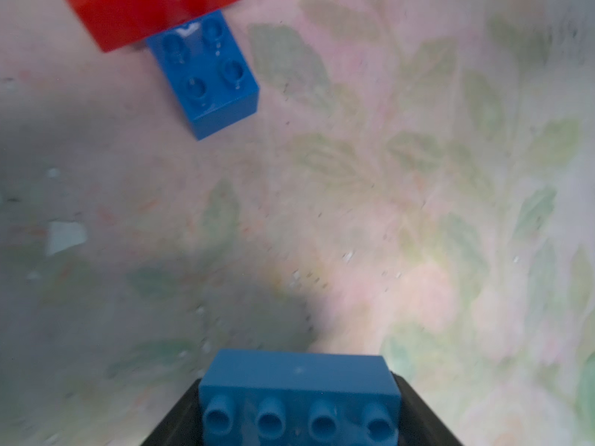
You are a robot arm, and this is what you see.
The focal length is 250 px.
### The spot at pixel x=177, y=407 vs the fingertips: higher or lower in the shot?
lower

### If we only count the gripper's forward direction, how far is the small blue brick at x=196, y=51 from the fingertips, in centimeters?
5.2 cm

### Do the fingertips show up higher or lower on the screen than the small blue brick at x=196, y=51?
lower

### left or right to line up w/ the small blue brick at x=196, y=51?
left

